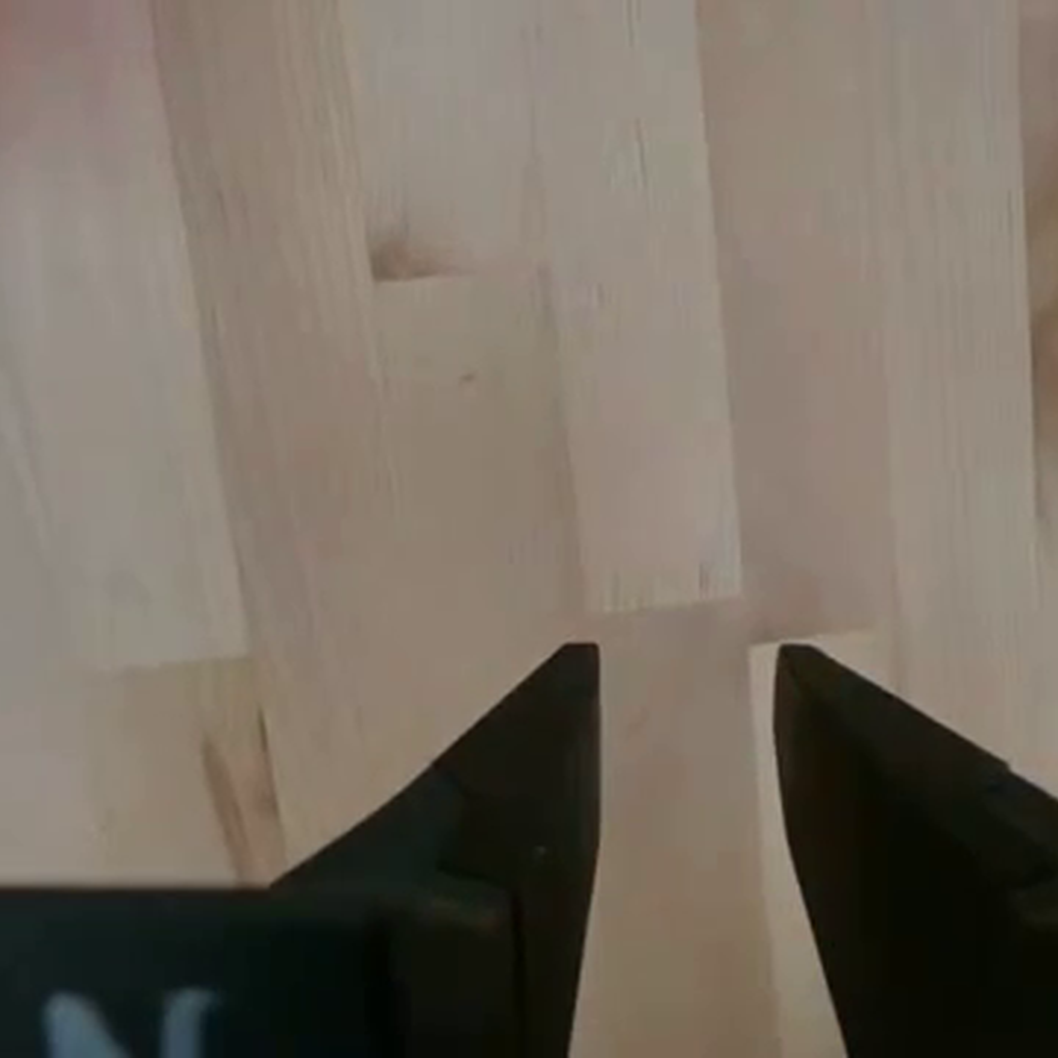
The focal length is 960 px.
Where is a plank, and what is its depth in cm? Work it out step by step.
Position in the image: (615, 54)
Opposite edges: (554, 309), (718, 295)
Span in pixels = √((718 - 554)² + (309 - 295)²) = 165 px
Actual span ≈ 4.6 cm
Distance from the camera = focal length · actual span / span in pixels = 960 · 4.6 / 165 = 26.8 cm
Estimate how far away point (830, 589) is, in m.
0.28
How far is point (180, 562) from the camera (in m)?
0.25
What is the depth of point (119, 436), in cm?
24.7
